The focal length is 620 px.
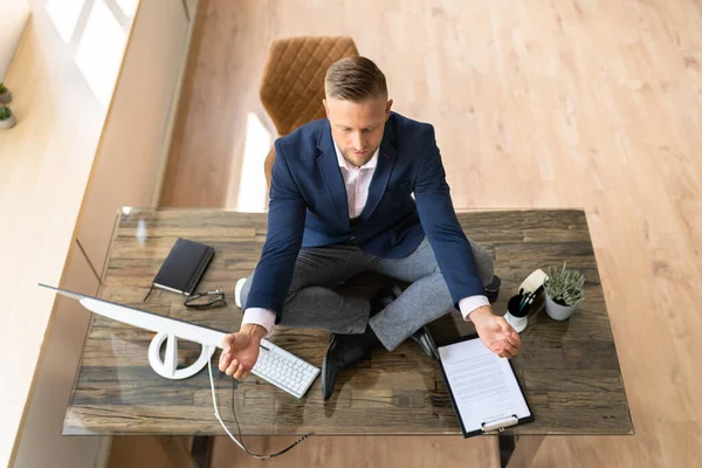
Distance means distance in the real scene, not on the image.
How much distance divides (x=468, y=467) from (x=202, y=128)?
206 cm

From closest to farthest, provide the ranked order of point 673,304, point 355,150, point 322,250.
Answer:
point 355,150 < point 322,250 < point 673,304

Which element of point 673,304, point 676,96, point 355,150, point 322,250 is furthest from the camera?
point 676,96

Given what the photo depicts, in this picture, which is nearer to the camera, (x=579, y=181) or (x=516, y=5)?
(x=579, y=181)

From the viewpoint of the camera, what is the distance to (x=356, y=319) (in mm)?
1835

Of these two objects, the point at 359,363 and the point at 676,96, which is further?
the point at 676,96

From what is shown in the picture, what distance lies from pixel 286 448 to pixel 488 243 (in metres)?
1.01

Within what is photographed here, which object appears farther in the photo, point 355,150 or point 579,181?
point 579,181

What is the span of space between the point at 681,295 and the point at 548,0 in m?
1.98

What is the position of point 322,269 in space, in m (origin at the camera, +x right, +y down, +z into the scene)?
(-0.09, 0.11, 1.91)

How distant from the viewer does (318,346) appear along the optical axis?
186 centimetres

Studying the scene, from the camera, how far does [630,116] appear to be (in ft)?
10.3

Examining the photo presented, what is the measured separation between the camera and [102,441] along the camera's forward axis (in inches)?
88.2

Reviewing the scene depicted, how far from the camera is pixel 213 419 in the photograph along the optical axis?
172cm

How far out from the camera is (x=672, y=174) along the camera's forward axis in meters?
2.94

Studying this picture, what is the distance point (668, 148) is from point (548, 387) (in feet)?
6.04

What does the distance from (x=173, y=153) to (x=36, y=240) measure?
3.67ft

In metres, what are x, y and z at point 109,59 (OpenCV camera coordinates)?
(-1.00, -0.73, 2.57)

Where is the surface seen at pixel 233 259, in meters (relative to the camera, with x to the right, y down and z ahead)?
(-0.39, 0.08, 2.05)

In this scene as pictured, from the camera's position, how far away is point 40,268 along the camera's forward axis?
200cm

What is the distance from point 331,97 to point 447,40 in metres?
2.22

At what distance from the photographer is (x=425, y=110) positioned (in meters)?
3.20

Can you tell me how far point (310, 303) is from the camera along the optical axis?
5.97ft
